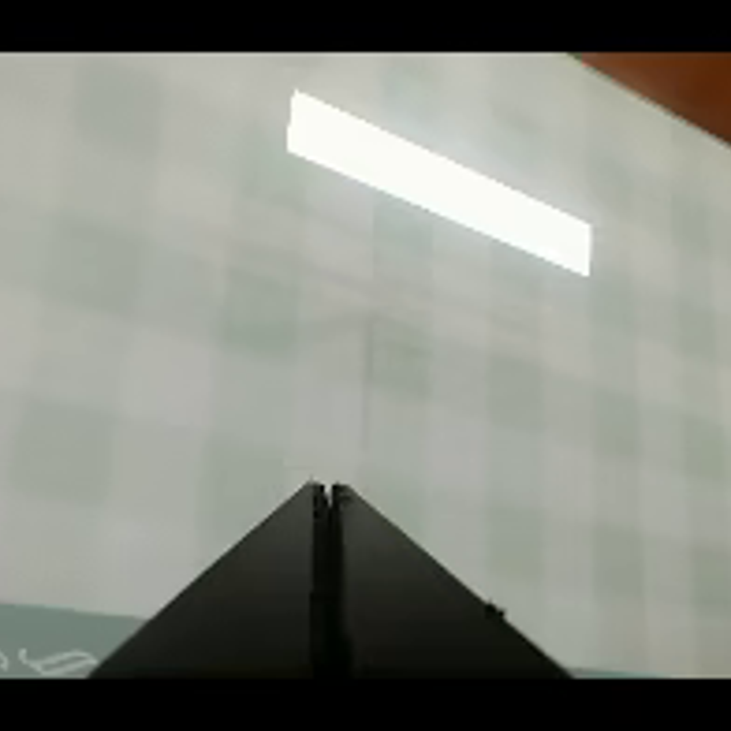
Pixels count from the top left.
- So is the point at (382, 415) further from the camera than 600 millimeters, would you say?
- No.
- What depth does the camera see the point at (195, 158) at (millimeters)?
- 414 millimeters.
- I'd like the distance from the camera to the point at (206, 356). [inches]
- 15.4 inches.
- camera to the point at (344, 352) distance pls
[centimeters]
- 43.2 centimeters.
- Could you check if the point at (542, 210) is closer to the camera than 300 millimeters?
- No.
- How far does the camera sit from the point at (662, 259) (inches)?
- 23.3 inches.
